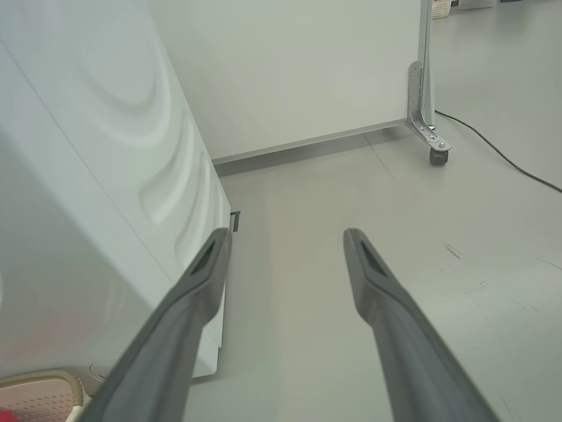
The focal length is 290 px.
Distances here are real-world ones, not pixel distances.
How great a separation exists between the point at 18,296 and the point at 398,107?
0.91 m

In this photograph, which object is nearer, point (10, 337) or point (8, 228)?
point (8, 228)

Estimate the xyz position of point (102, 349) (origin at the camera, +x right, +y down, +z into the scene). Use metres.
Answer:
(-0.225, 0.173, 0.341)

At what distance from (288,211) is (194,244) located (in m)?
0.34

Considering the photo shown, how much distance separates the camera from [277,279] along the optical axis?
1.893ft

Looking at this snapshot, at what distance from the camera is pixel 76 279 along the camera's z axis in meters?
0.26

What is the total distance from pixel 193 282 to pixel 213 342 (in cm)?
40.1

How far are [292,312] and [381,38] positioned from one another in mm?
694

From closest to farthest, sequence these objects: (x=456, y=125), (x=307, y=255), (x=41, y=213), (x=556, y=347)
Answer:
(x=41, y=213), (x=556, y=347), (x=307, y=255), (x=456, y=125)

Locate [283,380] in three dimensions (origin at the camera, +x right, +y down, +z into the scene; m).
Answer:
(0.003, 0.256, 0.415)

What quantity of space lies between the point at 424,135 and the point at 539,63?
90.1 cm

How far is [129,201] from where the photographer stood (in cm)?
30.5

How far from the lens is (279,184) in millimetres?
867

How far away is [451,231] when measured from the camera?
1.889 ft

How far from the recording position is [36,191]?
20.6cm

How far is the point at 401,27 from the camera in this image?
2.418ft

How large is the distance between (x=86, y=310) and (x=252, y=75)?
26.27 inches

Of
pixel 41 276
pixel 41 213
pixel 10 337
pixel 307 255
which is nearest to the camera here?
pixel 41 213

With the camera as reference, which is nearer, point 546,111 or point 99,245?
point 99,245

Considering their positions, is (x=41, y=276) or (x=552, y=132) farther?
(x=552, y=132)

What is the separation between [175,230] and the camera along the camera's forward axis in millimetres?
400

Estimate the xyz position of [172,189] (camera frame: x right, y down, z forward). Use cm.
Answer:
(-16.2, -3.2, 42.9)

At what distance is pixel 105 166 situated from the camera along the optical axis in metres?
0.28
